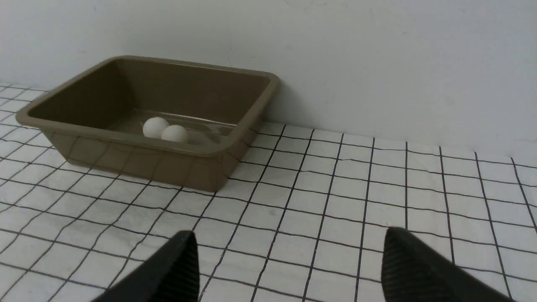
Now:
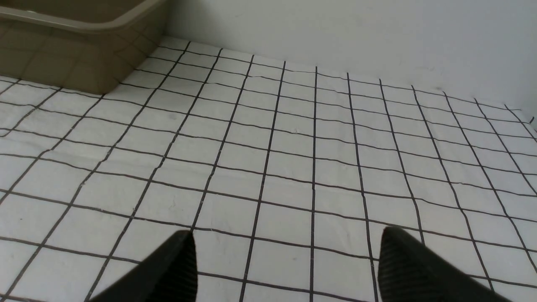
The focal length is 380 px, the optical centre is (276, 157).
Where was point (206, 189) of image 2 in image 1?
[304, 295]
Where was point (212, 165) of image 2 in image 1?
[309, 267]
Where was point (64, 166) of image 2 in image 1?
hidden
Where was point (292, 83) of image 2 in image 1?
[382, 165]
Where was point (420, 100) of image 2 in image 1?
[521, 177]
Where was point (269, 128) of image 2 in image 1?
[360, 221]
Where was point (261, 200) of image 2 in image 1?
out of view
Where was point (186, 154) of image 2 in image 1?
[285, 255]
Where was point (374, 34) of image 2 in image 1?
[466, 111]
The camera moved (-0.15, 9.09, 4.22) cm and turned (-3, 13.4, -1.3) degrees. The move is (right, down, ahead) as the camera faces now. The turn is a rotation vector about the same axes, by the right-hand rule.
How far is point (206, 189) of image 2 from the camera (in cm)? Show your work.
In image 1: (304, 295)
Lens distortion: small
Without the rotation = (304, 295) rotated by (3, -13.4, 1.3) degrees = (212, 274)
Disparity in y = 274 - 189 = 85 px
Pixels from centre = 274 - 157 = 117 px
Depth = (focal length * move down - pixels from centre * move ahead) / disparity = (380 * 9.09 - 117 * 4.22) / 85 = (3454.2 - 493.74) / 85 = 2960.46 / 85 = 34.8 cm
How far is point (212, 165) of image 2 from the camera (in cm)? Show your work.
In image 1: (309, 267)
Lens distortion: small
Without the rotation = (309, 267) rotated by (3, -13.4, 1.3) degrees = (218, 246)
Disparity in y = 246 - 165 = 81 px
Pixels from centre = 246 - 157 = 89 px
Depth = (focal length * move down - pixels from centre * move ahead) / disparity = (380 * 9.09 - 89 * 4.22) / 81 = (3454.2 - 375.58) / 81 = 3078.62 / 81 = 38.0 cm
